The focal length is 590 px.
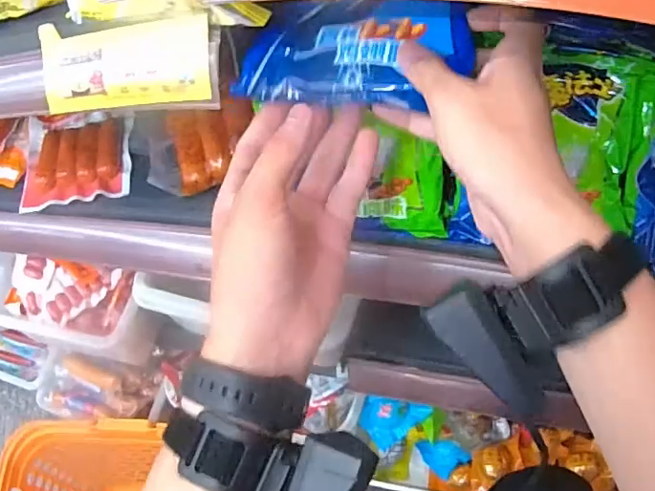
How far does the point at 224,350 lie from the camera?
10.92 inches

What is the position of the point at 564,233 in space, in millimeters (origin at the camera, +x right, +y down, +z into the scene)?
(99, -7, 234)

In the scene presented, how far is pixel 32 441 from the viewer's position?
76.0cm

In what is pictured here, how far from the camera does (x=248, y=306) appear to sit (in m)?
0.275

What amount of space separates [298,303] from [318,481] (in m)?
0.087

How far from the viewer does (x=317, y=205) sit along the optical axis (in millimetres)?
338

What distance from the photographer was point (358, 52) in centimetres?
32.8

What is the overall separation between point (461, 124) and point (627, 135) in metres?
0.179

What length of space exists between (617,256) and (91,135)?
52.3 centimetres

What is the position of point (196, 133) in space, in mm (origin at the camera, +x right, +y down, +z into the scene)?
(-118, -103, 518)

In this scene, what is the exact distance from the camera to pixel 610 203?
15.29 inches

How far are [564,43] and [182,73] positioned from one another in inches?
9.85

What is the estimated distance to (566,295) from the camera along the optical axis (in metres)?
0.228

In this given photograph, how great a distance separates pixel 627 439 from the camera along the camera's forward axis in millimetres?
228

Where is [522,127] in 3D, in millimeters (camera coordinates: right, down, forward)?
(86, -54, 249)

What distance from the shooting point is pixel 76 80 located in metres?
0.357
